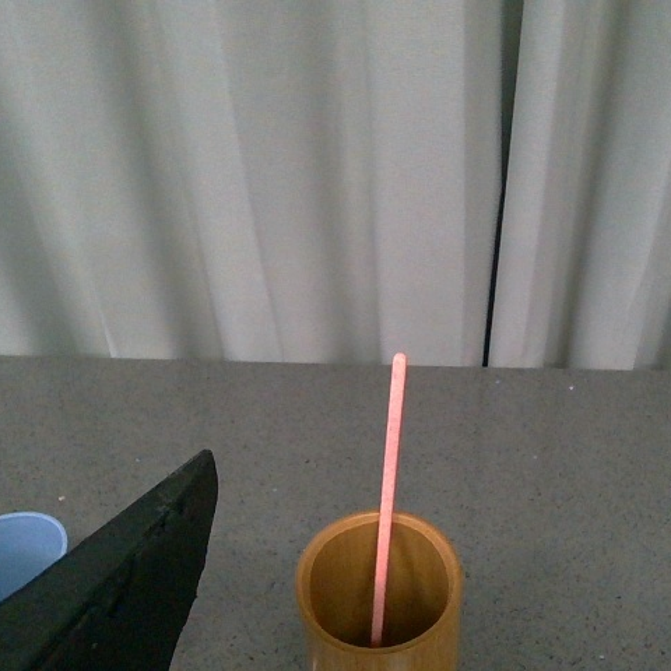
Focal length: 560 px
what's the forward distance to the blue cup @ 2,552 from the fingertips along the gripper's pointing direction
14.4 centimetres
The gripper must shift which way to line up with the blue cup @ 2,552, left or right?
Left
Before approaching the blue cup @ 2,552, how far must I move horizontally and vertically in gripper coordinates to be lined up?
Left: 23.8 centimetres, then down: 20.2 centimetres
